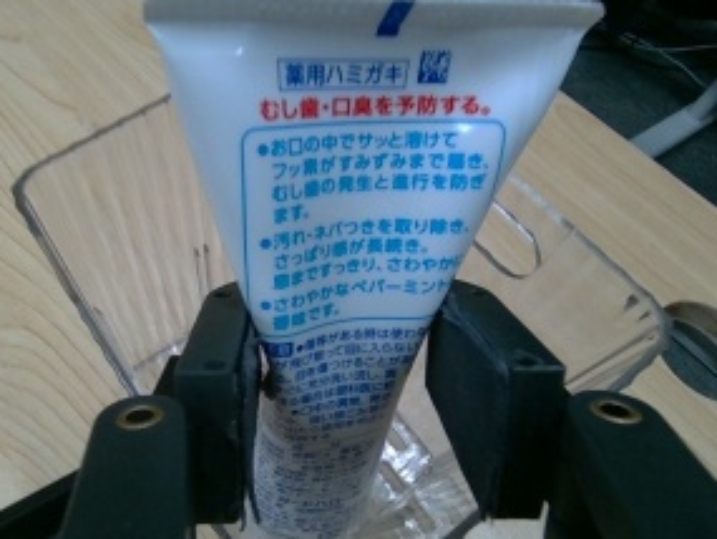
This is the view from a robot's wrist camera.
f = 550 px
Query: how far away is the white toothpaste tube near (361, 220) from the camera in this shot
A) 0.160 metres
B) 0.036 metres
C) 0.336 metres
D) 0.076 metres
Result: D
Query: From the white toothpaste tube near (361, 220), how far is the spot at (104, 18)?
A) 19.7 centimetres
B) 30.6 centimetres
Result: B
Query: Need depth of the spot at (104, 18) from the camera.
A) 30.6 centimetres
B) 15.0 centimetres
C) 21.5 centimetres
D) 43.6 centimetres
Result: A
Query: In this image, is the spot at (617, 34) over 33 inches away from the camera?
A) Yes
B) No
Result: A
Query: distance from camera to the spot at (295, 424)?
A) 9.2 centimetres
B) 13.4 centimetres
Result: A
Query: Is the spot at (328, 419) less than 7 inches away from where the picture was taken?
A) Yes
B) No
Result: A
